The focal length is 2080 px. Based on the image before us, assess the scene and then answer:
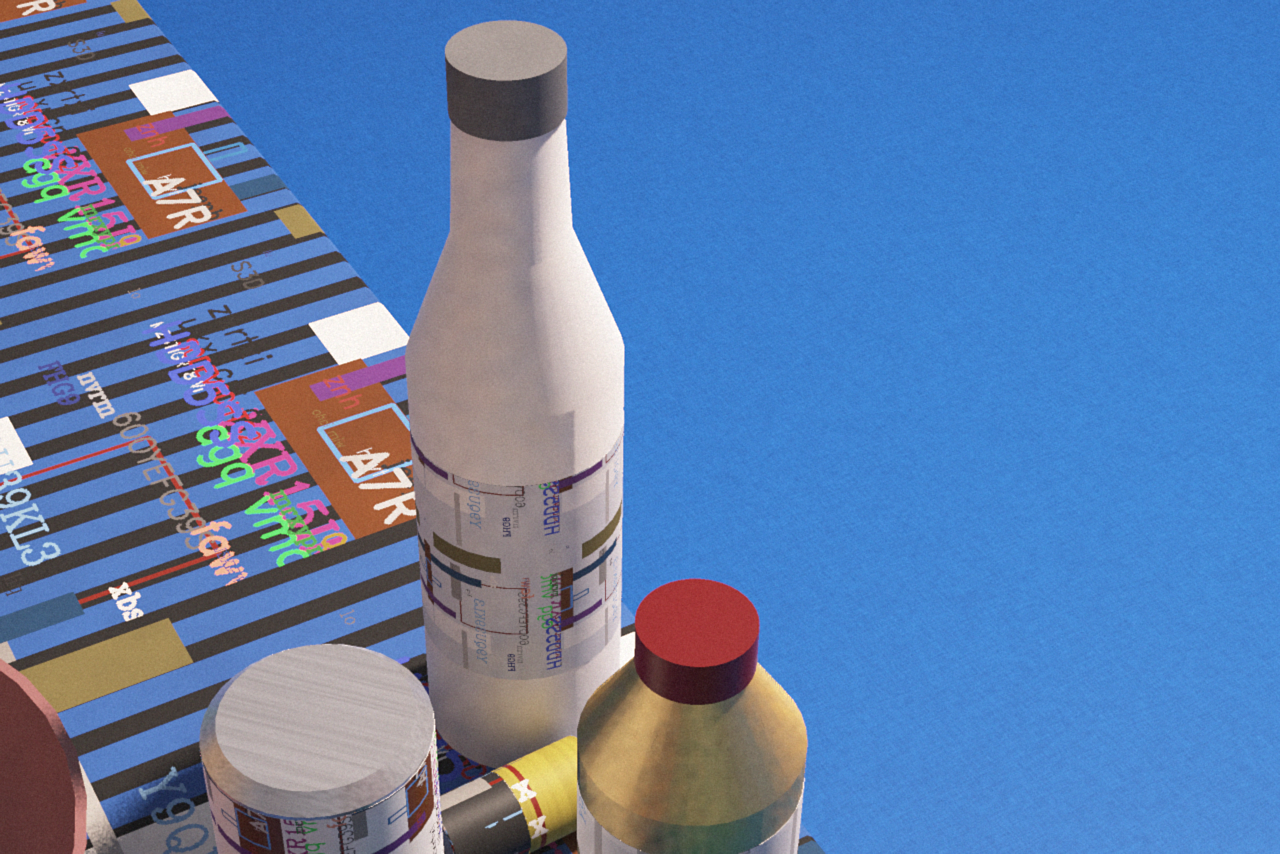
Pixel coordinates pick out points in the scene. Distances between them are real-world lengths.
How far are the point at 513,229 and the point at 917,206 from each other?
1.75m

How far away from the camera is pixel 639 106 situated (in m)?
2.39

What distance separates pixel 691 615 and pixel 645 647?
0.60 inches

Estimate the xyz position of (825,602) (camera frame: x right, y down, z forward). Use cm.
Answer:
(15.7, 14.9, 176.3)

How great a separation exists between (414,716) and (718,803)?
0.264ft

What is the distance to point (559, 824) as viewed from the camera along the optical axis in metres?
0.60

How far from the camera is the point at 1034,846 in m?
1.56

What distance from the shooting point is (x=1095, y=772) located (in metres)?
1.62

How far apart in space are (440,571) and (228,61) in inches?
77.46

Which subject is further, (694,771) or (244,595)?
(244,595)

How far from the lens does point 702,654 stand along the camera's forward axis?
49.1cm

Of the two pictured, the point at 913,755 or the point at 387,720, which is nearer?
the point at 387,720

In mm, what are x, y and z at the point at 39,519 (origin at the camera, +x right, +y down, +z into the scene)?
(-208, 32, 720)

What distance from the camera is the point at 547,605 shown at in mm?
592

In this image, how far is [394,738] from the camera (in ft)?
1.53

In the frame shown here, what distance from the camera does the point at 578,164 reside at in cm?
229.2

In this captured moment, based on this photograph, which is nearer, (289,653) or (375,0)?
(289,653)

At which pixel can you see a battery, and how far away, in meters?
(514, 804), 0.594 meters
